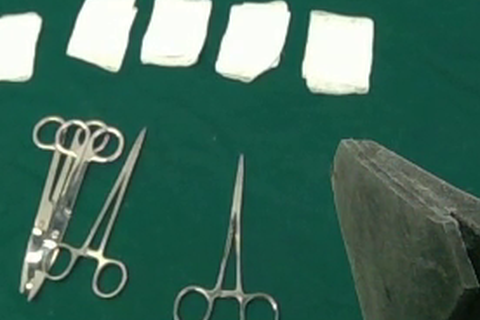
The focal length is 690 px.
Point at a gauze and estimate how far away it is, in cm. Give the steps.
Position in the image: (176, 26)
Edges: (148, 24), (206, 36)
Size in the image = √((206 - 148)² + (36 - 24)²) = 59 px
Real size ≈ 5.0 cm
Distance from the camera = focal length · real size / size in the image = 690 · 5.0 / 59 = 58.5 cm
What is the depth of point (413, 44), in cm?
51.4
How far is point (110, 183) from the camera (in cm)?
49.6
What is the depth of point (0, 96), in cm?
55.8
